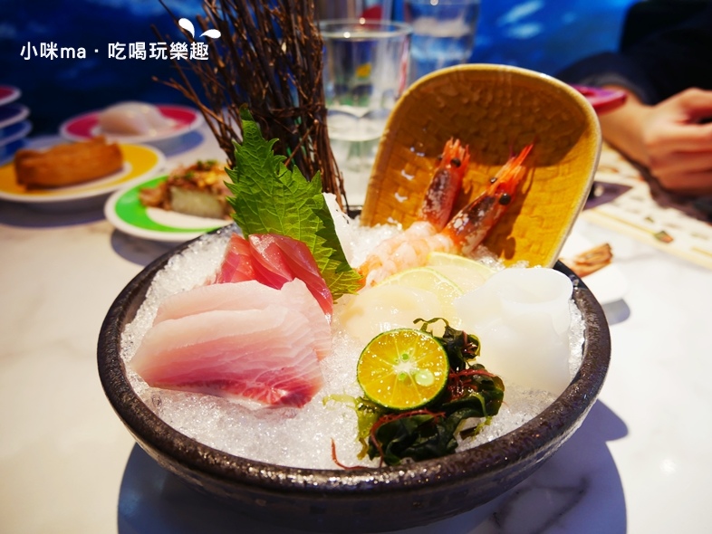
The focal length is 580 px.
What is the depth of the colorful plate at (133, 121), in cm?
63.7
